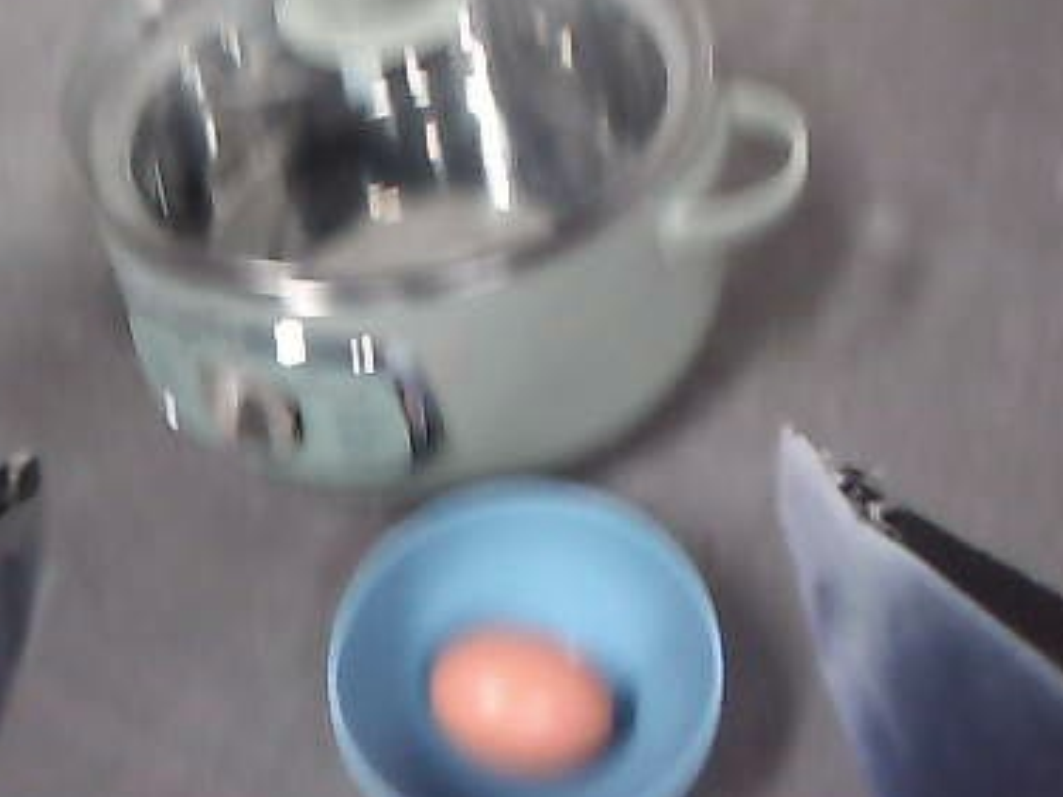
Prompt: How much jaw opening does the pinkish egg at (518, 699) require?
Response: around 5.9 centimeters

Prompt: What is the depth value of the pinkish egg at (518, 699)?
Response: around 39.7 centimeters

